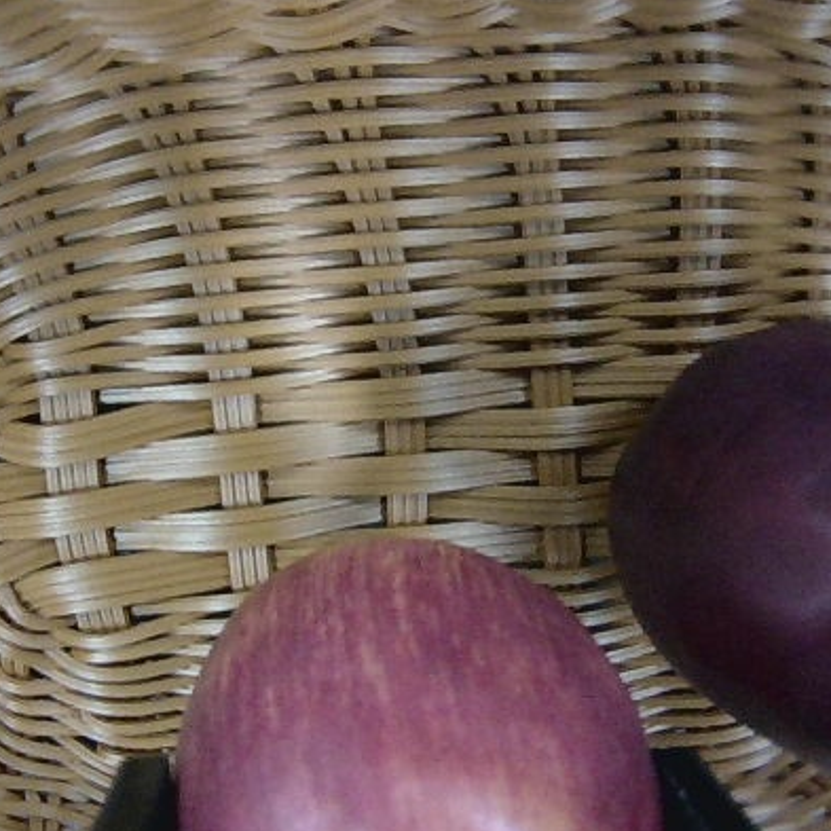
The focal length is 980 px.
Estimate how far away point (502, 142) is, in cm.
19.3
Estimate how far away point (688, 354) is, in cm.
20.5
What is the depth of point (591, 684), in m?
0.13
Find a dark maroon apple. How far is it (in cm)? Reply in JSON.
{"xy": [415, 764], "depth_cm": 11.3}
